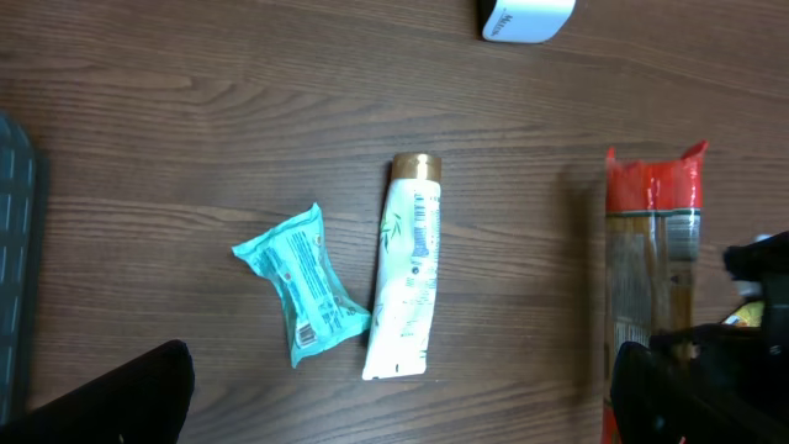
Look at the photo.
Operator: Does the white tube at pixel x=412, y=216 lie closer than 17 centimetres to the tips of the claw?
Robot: no
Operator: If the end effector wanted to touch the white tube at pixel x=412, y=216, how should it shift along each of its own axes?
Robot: right by 1.5 centimetres, then down by 8.4 centimetres, then forward by 26.1 centimetres
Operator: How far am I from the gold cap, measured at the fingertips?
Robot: around 29.2 centimetres
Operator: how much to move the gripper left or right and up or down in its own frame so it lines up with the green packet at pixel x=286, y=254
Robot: left by 9.5 centimetres, then down by 10.7 centimetres
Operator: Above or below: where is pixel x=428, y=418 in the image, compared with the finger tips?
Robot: below
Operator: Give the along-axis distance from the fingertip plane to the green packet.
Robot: around 23.2 centimetres
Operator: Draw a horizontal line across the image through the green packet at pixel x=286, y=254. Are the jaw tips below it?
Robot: yes
